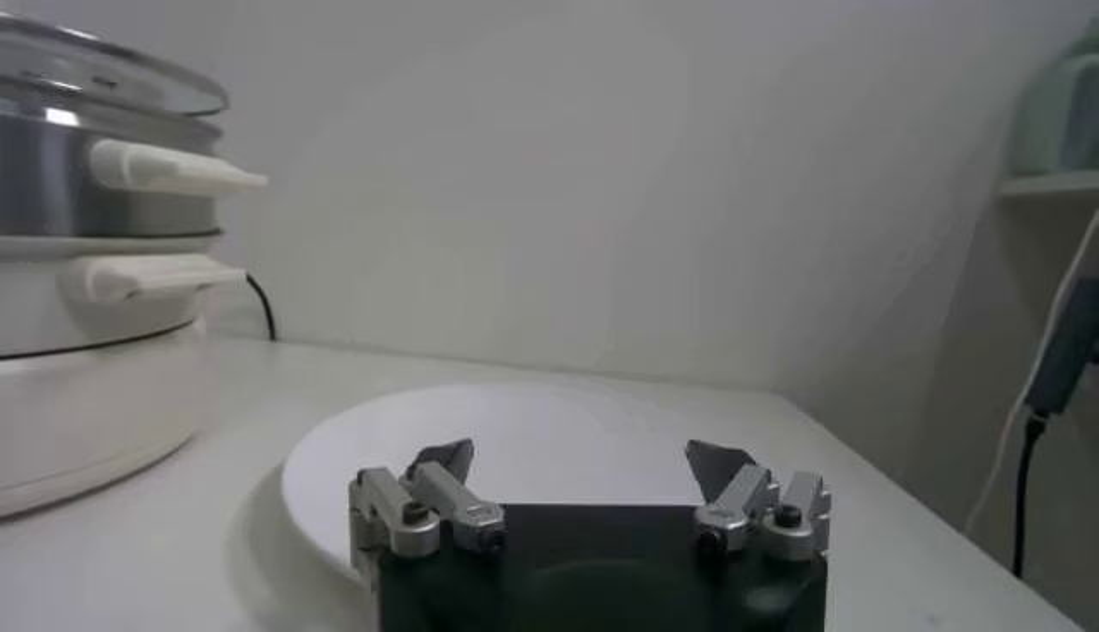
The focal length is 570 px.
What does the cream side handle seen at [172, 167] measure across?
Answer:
Approx. 23 mm.
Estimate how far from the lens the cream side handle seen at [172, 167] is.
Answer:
Approx. 290 mm.
